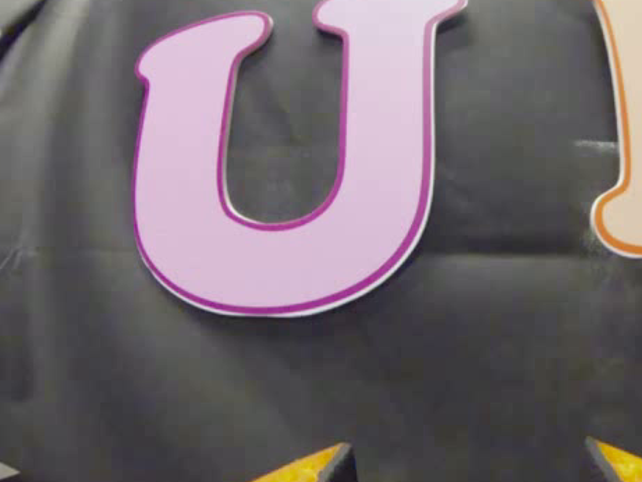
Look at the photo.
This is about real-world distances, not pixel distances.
- How far is the point at (499, 245) located from the point at (134, 298)? Round it. Reply in plain English.
- Straight line: 28 cm.
- Is the point at (166, 312) located more distant from the camera compared to the point at (184, 18)? Yes or no?
- No
- Estimate how far the point at (166, 312) lies from the point at (184, 18) in the physical scene. Round it. Reply in plain English.
- Roughly 32 cm in a straight line.
- Between the point at (270, 316) and the point at (631, 258), what's the distance? Round it. Reply in plain English.
- approx 25 cm
- How far is the point at (499, 245) from where the picture was taken? Round it. Reply in plain English.
- Its depth is about 27 cm.
- Give me the range from the camera to the point at (134, 298). Round it. Reply in plain English.
- About 35 cm.
- The point at (270, 316) or the point at (481, 378), farther from camera? Reply in plain English.
- The point at (270, 316) is farther.
